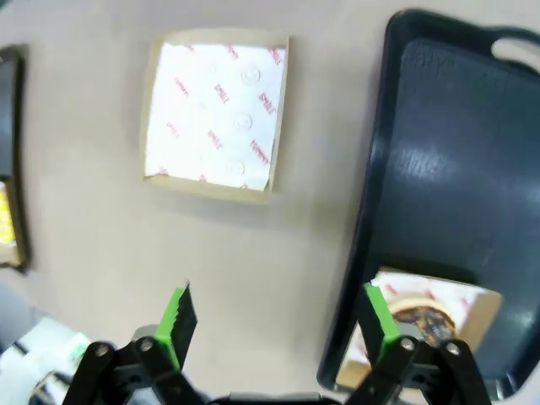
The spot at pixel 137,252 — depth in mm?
Its depth is about 345 mm.
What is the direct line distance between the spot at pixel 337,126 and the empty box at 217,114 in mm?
The distance is about 111 mm.
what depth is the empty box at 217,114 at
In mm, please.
273 mm.
